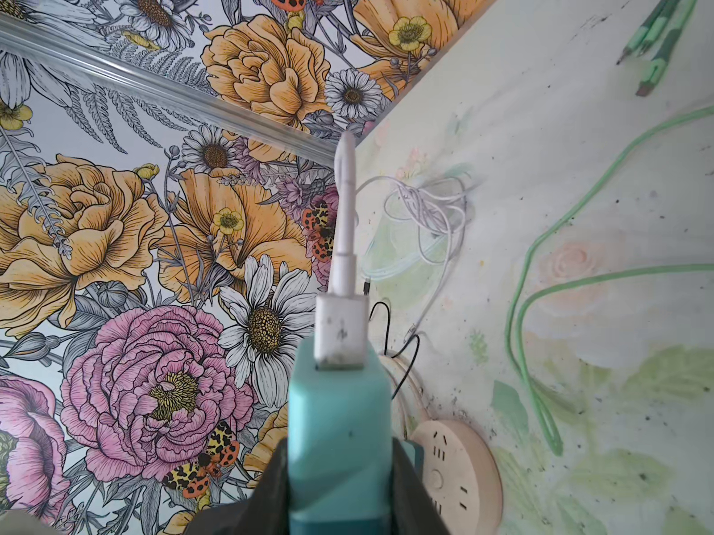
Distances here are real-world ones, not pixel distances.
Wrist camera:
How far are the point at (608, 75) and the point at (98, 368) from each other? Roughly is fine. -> 832 mm
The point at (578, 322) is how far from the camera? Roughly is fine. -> 241 mm
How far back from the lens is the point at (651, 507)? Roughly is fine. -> 185 mm
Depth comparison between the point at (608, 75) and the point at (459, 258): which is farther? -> the point at (459, 258)
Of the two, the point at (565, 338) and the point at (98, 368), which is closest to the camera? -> the point at (565, 338)
